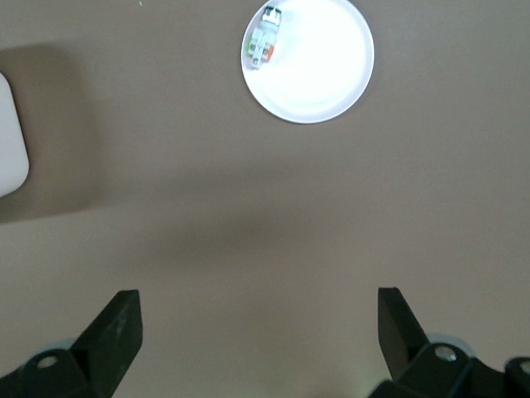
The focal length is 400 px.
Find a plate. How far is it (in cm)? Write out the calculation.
Position in the image: (317, 73)
Edges: (241, 55), (373, 55)
Span in the image = 373 - 241 = 132 px
Actual span ≈ 18.5 cm
Depth = focal length × actual span / span in the image = 400 × 18.5 / 132 = 56.1 cm
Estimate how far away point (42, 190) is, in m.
0.622
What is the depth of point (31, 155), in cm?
61.3
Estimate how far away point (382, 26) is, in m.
0.569
